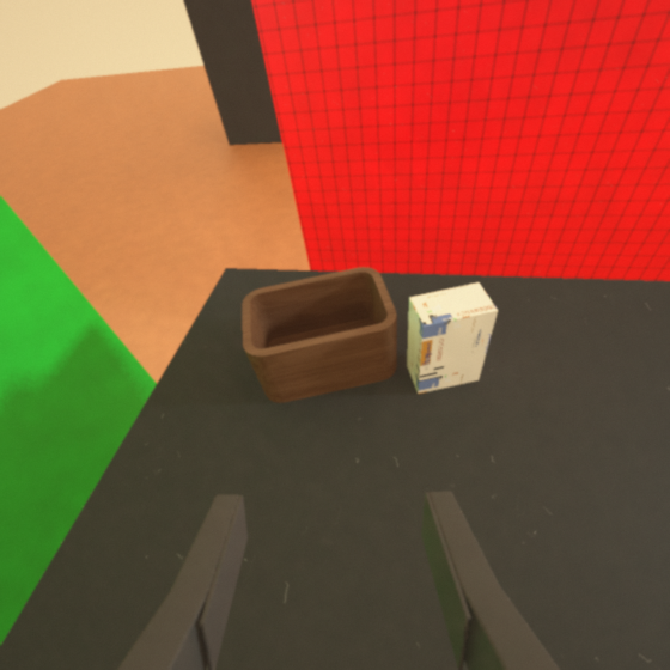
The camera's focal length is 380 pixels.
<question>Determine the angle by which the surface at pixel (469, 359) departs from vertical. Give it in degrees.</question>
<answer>0 degrees.</answer>
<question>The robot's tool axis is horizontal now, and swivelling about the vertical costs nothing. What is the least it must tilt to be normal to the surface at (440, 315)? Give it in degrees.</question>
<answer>88 degrees.</answer>
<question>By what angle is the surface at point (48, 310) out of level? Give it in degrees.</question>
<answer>90 degrees.</answer>
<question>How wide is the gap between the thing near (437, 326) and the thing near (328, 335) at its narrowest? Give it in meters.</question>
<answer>0.01 metres.</answer>
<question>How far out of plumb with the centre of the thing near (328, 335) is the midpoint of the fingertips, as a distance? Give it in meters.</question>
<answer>0.23 metres.</answer>
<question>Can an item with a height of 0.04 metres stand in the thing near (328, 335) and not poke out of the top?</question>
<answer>Yes.</answer>
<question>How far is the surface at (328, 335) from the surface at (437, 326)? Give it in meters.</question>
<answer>0.09 metres.</answer>
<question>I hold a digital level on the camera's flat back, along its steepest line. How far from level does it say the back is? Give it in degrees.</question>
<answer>42 degrees.</answer>
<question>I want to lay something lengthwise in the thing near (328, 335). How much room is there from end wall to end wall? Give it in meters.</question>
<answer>0.13 metres.</answer>
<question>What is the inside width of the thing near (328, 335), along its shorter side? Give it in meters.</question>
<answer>0.08 metres.</answer>
